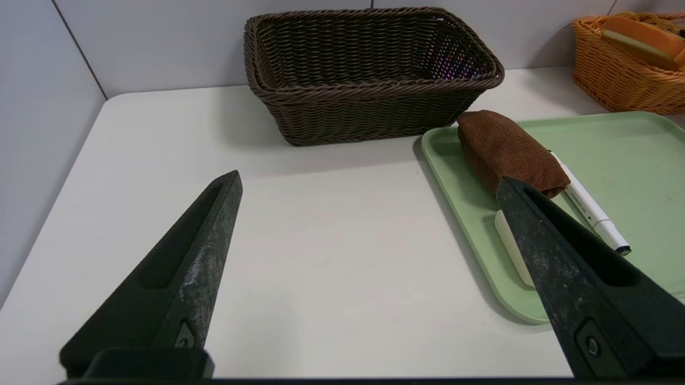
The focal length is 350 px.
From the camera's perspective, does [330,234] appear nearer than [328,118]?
Yes

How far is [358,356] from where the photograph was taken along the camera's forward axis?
277 millimetres

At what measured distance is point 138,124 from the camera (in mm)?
473

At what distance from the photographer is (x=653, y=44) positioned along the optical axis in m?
0.432

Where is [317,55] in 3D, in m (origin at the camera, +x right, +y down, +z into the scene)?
(-0.036, -0.206, 0.510)

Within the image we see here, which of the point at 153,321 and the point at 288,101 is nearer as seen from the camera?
the point at 153,321

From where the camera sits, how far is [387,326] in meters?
0.294

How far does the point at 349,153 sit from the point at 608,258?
0.371 m

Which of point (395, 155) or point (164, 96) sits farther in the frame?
point (164, 96)

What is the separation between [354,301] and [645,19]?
678mm

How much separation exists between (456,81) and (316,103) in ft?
0.524

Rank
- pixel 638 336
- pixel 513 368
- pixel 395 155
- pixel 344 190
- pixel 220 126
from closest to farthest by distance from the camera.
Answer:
pixel 638 336
pixel 513 368
pixel 344 190
pixel 395 155
pixel 220 126

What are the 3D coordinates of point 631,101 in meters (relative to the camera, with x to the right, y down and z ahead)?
(0.420, -0.136, 0.496)

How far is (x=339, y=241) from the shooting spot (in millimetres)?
351

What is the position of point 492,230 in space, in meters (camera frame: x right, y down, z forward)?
(0.159, 0.037, 0.363)

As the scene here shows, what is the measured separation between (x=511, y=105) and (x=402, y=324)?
0.406 metres

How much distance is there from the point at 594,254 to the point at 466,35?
0.450 metres

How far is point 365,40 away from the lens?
0.510 meters

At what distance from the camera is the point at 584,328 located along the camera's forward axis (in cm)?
7.8

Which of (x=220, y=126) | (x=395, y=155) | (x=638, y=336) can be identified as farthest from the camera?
(x=220, y=126)

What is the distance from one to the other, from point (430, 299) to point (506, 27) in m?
0.474

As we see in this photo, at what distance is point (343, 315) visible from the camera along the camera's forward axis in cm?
29.9

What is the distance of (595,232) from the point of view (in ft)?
1.195
